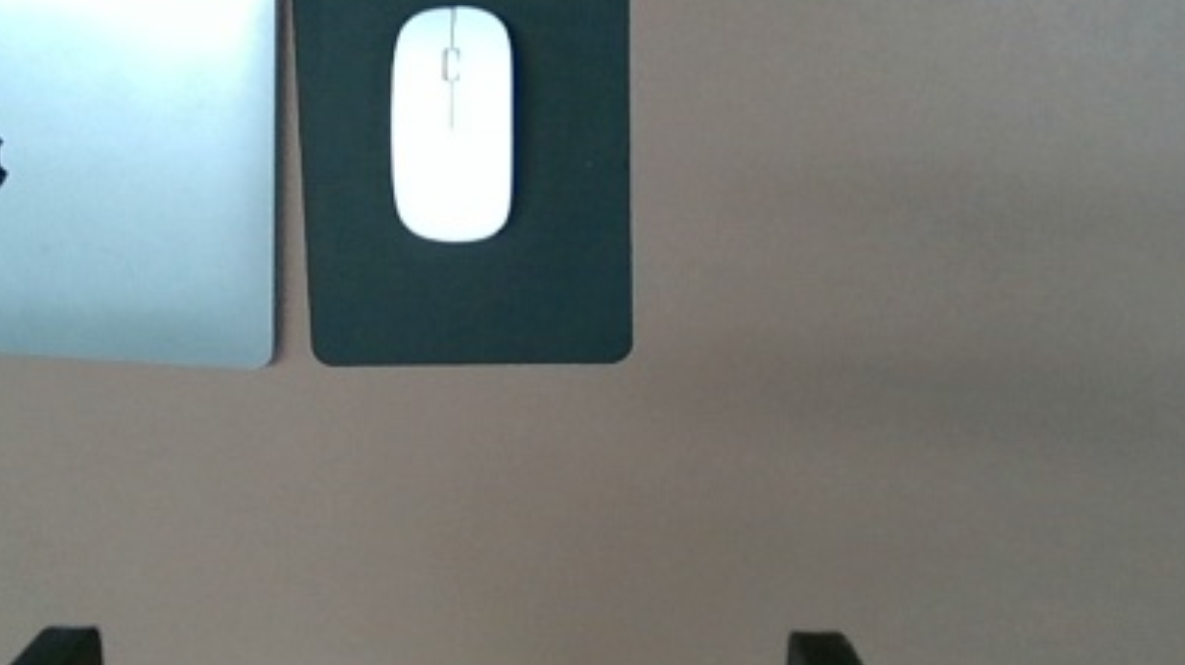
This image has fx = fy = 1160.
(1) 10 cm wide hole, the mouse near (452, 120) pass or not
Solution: yes
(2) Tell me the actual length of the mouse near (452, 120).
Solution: The overall length of the mouse near (452, 120) works out to 11.4 cm.
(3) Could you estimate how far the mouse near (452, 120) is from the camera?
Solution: The mouse near (452, 120) is at a depth of 55.8 cm.
